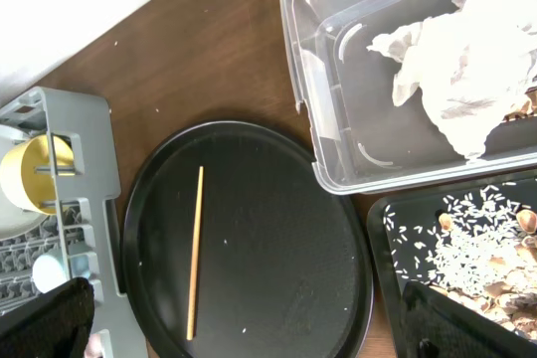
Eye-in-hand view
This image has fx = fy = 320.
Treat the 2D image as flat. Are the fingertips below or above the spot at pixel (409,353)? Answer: The fingertips appear above the spot at pixel (409,353) in the 2D image.
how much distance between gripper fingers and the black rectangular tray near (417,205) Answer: About 27.0 centimetres straight-line.
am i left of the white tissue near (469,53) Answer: Yes.
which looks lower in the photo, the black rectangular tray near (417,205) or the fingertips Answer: In the photo, the fingertips appear lower than the black rectangular tray near (417,205).
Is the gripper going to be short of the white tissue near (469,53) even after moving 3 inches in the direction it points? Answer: Yes.
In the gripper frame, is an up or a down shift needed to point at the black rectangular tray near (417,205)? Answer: It's down in the gripper's frame.
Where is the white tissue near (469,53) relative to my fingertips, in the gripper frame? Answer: It's 17.9 centimetres right, 5.6 centimetres up and 20.4 centimetres forward in the gripper's frame.
